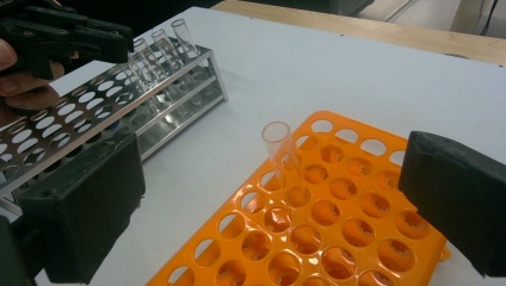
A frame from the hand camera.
Q: How wide must the gripper open to fit around the test tube near (276, 134), in centimeters?
A: Around 1.3 cm, I'd say.
Q: Say which is more distant from the camera: the orange plastic rack near (350, 240) or the metal rack near (111, 106).
A: The metal rack lies farther out.
